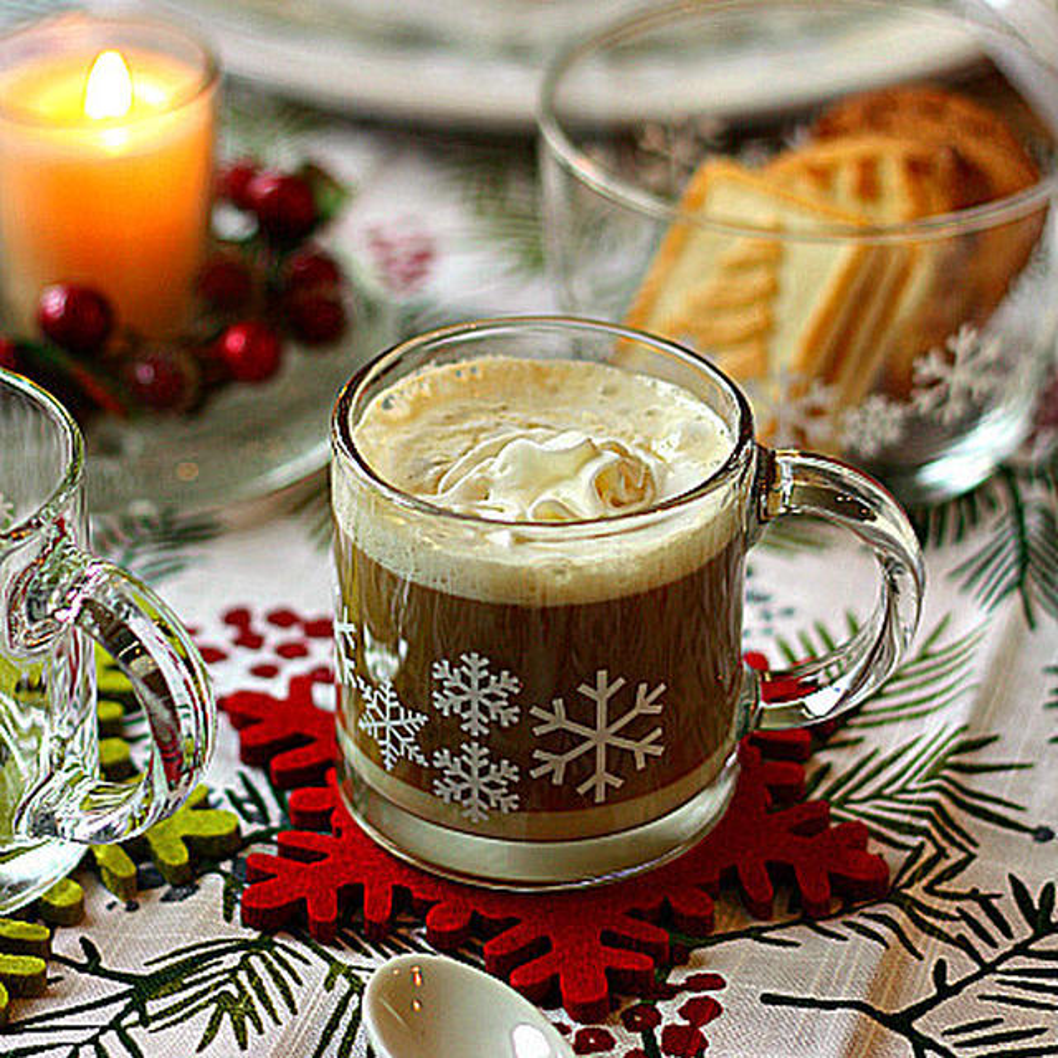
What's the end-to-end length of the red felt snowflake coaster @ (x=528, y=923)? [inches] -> 5.1 inches
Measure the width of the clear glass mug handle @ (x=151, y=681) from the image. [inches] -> 1.1 inches
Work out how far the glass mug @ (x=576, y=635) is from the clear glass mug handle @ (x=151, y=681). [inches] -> 3.1 inches
